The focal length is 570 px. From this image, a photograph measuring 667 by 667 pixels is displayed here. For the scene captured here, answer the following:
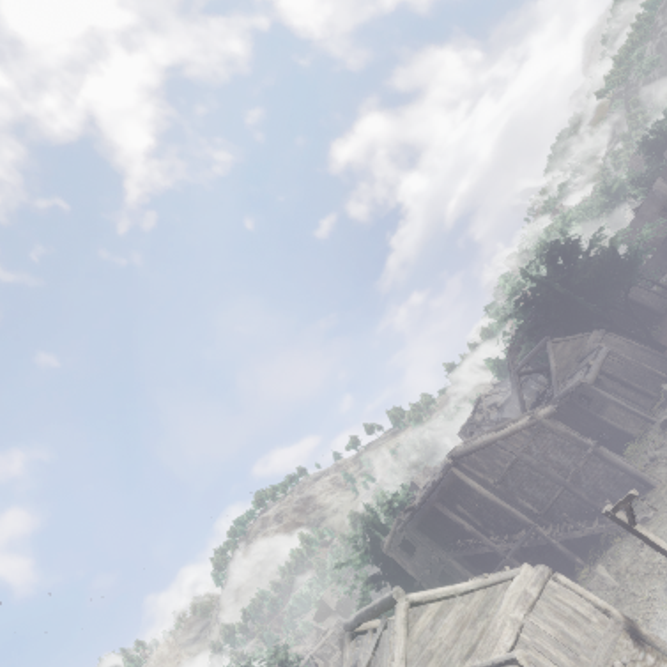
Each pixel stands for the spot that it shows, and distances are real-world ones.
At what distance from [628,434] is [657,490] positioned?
9.35 m

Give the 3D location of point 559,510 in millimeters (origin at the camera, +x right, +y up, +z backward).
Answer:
(12762, -10319, -33305)

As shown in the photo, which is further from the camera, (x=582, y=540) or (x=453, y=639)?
(x=582, y=540)

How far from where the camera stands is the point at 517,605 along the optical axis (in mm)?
18012

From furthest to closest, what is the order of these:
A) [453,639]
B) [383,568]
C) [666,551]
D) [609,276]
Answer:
[609,276] → [383,568] → [666,551] → [453,639]

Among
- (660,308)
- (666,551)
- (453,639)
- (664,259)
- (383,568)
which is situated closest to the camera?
(453,639)

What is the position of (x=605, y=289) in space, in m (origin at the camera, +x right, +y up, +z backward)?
(23.07, 3.42, -52.24)

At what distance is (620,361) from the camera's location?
4568 cm

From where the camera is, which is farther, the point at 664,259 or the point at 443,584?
the point at 664,259

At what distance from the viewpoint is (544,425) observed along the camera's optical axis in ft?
111

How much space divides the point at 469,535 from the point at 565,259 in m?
29.2

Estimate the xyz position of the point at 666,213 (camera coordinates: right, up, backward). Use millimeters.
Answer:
(33682, 11859, -63785)

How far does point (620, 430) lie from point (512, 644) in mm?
27277

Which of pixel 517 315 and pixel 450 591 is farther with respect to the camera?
pixel 517 315

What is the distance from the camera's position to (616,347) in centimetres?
4677

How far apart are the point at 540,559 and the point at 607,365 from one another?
18.0 metres

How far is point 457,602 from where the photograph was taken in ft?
57.7

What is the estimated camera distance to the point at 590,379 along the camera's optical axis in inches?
1593

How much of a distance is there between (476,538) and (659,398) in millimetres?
18561

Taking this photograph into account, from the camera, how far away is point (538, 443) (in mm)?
34104

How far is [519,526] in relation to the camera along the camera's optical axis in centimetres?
3404

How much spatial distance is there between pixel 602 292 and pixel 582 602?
38650mm

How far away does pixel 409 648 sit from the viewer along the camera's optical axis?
16.1 m
